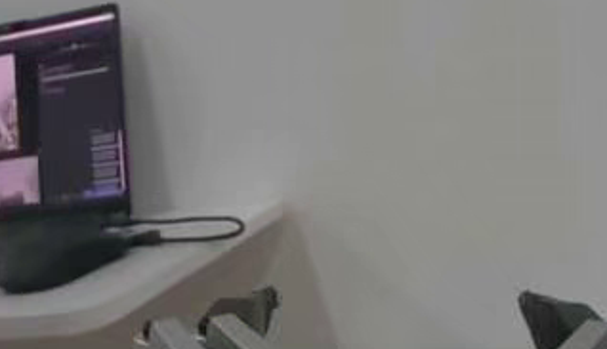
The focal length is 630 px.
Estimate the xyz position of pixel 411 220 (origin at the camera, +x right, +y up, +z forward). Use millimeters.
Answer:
(121, -50, 690)

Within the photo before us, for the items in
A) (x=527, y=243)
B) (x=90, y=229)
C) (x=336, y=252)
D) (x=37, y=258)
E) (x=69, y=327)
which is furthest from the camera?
(x=336, y=252)

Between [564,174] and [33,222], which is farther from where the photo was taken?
[33,222]

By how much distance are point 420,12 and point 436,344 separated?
36.6 centimetres

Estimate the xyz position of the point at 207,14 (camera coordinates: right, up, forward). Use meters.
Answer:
(-0.109, 0.186, 0.737)

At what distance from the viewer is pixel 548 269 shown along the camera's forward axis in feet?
2.13

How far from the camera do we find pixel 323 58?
70.0cm

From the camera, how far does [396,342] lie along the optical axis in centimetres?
71.1

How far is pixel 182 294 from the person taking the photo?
0.78m

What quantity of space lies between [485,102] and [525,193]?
106 mm

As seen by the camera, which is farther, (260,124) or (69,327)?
(260,124)

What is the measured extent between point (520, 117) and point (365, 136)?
0.17 m

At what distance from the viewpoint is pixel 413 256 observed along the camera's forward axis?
69.4cm

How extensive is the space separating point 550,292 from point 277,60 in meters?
0.40

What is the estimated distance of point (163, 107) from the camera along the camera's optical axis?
2.518 feet

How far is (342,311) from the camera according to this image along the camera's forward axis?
2.384 feet

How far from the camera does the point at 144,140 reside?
30.68 inches

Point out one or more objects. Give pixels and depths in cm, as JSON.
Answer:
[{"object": "laptop", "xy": [2, 126], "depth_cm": 79.7}]
